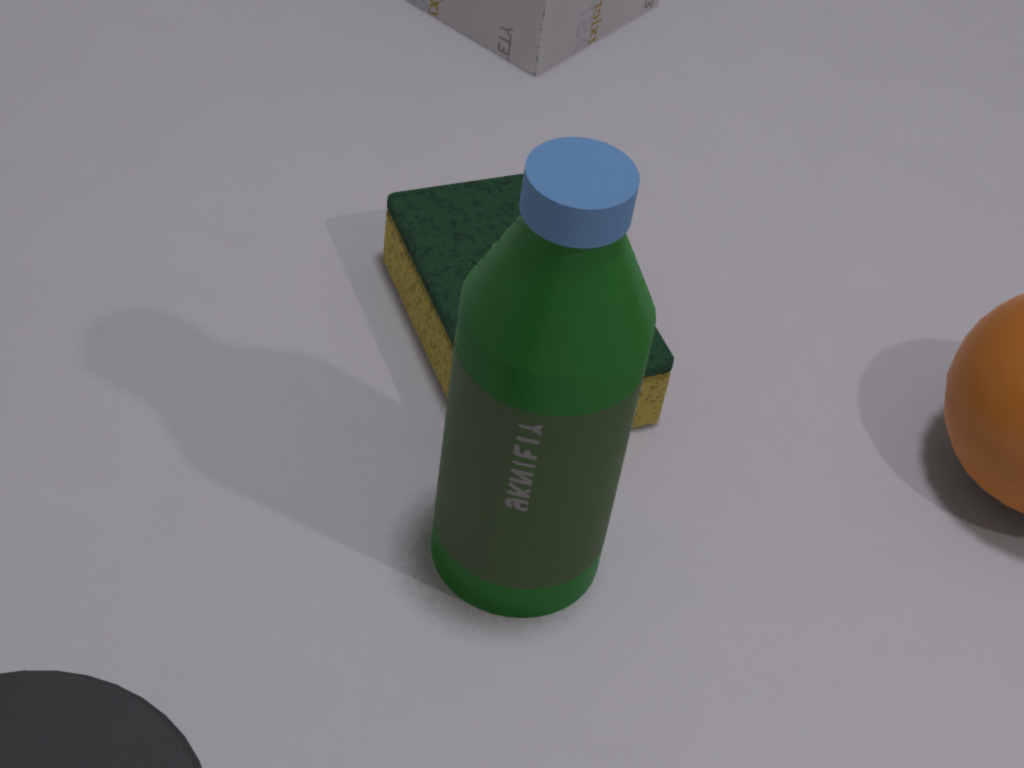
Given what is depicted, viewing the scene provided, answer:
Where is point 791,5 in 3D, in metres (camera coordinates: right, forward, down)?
(0.134, 0.786, -0.182)

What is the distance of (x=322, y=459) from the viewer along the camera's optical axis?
551mm

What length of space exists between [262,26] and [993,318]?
35.1cm

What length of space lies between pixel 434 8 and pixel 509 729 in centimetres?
37.5

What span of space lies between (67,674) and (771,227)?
388mm

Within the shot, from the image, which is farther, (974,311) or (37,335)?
(974,311)

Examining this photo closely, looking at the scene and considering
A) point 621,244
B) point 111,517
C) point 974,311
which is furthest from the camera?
point 974,311

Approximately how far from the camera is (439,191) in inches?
23.88

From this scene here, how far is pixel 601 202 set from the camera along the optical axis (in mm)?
415

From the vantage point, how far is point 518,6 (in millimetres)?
705

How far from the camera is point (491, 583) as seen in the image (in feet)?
1.654

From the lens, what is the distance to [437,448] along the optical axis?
1.839 ft

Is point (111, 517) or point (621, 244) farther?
point (111, 517)

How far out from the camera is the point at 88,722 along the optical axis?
0.352 m

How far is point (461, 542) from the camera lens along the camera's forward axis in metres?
0.500

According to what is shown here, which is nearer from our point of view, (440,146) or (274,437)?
(274,437)

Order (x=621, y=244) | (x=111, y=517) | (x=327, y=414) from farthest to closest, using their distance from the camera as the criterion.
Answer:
1. (x=327, y=414)
2. (x=111, y=517)
3. (x=621, y=244)

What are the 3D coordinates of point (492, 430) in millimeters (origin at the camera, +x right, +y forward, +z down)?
(-5, 459, 13)

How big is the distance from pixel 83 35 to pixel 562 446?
359 mm

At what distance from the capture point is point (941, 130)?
28.62 inches

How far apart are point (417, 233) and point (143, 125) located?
0.149 metres

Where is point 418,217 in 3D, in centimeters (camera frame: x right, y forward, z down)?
(-3.4, 59.5, -6.1)

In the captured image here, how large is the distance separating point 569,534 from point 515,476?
3.2cm
